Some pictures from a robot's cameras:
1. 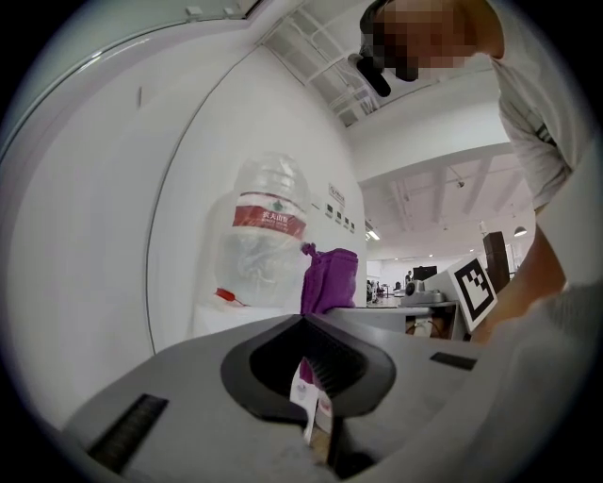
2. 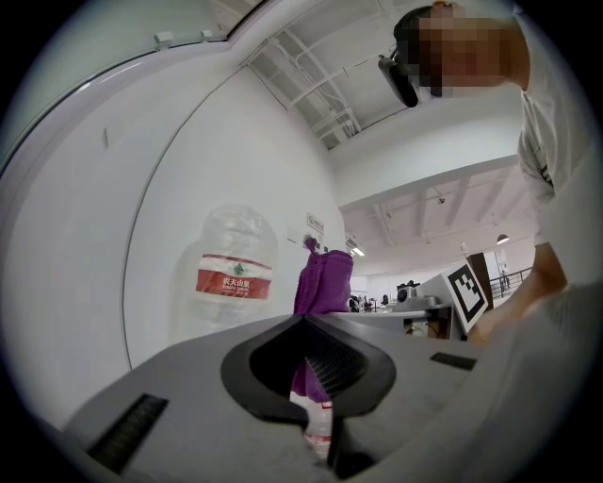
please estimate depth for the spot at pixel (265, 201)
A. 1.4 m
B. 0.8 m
B.
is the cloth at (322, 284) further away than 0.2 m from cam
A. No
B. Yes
A.
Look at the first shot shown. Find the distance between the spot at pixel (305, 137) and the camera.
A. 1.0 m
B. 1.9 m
A.
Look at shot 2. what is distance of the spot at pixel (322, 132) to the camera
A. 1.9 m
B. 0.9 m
A.
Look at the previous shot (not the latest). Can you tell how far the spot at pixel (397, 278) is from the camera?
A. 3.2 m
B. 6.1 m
B.
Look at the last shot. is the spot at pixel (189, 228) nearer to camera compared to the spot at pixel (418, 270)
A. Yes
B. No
A.
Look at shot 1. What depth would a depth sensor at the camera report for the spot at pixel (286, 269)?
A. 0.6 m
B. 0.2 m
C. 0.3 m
C.
